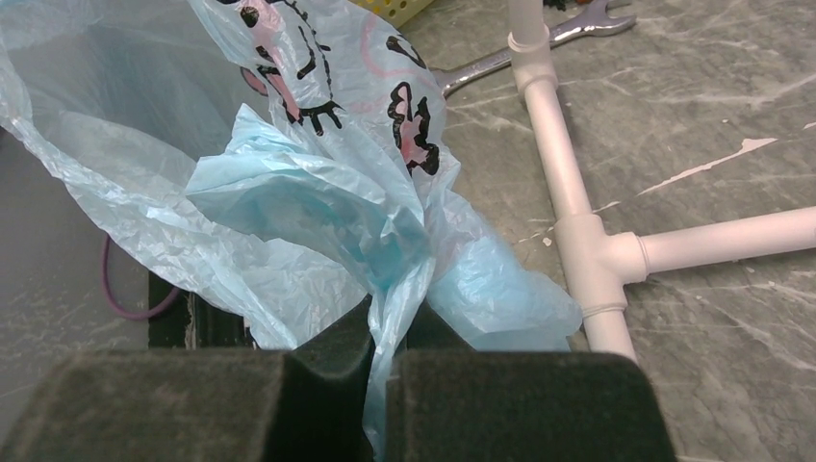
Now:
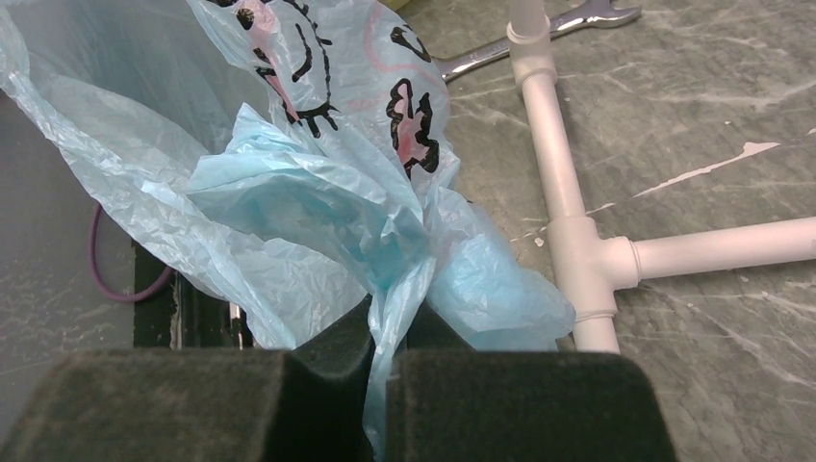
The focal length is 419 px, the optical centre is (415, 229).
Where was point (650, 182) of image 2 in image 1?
[653, 180]
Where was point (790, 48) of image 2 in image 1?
[781, 49]
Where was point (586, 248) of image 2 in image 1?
[594, 244]
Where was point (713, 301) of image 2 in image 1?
[721, 293]
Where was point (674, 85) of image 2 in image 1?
[671, 87]
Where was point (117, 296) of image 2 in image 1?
[131, 314]
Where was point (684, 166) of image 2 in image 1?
[685, 164]
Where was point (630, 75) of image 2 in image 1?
[628, 79]
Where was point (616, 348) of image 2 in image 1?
[627, 342]
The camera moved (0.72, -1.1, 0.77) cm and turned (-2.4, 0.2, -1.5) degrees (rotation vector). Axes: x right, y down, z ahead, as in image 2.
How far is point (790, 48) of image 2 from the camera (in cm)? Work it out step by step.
Same point in image 1: (781, 49)
Lens distortion: small
Without the rotation = (781, 49) rotated by (2.4, -0.2, 1.5) degrees = (790, 38)
Disparity in y = 38 - 48 = -10 px
Pixels from centre = 38 - 229 = -191 px
Depth = (focal length · move down - pixels from centre · move ahead) / disparity = (419 · (-1.1) - (-191) · 0.77) / (-10) = (-460.9 - (-147.07)) / (-10) = -313.83 / (-10) = 31.4 cm
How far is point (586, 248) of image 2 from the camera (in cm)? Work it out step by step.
Same point in image 1: (594, 244)
Lens distortion: small
Without the rotation = (594, 244) rotated by (2.4, -0.2, 1.5) degrees = (592, 231)
Disparity in y = 231 - 248 = -17 px
Pixels from centre = 231 - 229 = 2 px
Depth = (focal length · move down - pixels from centre · move ahead) / disparity = (419 · (-1.1) - 2 · 0.77) / (-17) = (-460.9 - 1.54) / (-17) = -462.44 / (-17) = 27.2 cm
